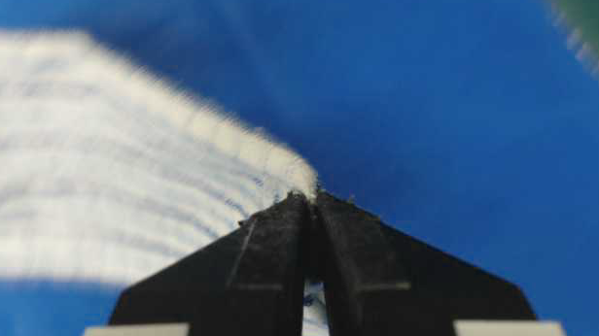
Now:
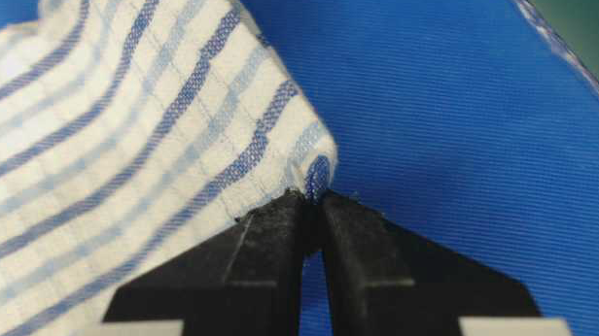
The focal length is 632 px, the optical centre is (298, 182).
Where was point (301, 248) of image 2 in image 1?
on the gripper
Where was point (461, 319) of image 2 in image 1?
on the gripper
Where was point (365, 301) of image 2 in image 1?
on the gripper
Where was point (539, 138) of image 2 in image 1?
[569, 123]
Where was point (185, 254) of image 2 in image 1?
on the gripper
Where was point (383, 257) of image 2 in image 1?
on the gripper
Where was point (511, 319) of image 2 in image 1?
on the gripper
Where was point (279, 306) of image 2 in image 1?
on the gripper
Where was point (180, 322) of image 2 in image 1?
on the gripper
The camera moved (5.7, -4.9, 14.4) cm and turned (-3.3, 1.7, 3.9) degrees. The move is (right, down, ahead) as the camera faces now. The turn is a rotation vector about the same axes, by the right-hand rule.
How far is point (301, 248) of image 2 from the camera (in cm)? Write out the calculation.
In image 1: it moves with the camera, so can't triangulate
Estimated depth ~ 13.4 cm
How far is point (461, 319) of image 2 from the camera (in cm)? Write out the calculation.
In image 1: it moves with the camera, so can't triangulate
Estimated depth ~ 7.8 cm
